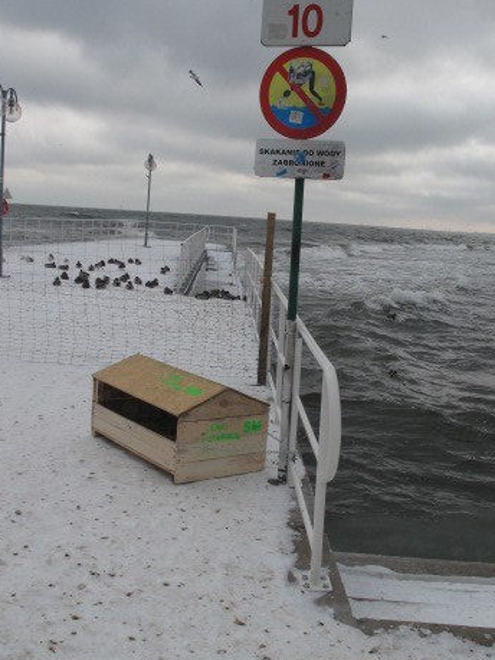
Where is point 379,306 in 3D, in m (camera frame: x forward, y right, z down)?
(19.47, 3.85, -0.69)

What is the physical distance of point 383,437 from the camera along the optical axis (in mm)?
7654

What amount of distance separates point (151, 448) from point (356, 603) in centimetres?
187

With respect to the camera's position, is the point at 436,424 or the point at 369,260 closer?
the point at 436,424

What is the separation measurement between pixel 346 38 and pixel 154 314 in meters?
8.36

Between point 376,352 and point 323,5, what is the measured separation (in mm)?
9172

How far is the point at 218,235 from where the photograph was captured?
7210cm

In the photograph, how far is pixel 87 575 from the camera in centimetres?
333

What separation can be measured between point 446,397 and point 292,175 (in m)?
6.19

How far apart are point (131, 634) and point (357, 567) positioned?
1417mm

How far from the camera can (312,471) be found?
6.43 m

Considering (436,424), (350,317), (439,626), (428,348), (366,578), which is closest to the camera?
(439,626)

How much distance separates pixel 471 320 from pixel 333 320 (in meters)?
4.10

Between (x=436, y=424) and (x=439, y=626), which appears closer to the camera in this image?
(x=439, y=626)

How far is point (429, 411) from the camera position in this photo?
8606 mm

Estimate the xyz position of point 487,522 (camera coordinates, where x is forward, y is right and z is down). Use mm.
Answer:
(5458, 1973, 1582)

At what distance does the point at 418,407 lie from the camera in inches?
347

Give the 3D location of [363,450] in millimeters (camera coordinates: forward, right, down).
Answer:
(7212, 1251, 1297)

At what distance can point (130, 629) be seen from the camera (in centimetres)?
293

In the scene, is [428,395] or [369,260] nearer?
[428,395]

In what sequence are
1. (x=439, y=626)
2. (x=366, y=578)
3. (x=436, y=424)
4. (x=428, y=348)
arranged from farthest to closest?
(x=428, y=348) > (x=436, y=424) > (x=366, y=578) > (x=439, y=626)

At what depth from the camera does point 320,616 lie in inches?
121

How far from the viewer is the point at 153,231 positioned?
167 ft
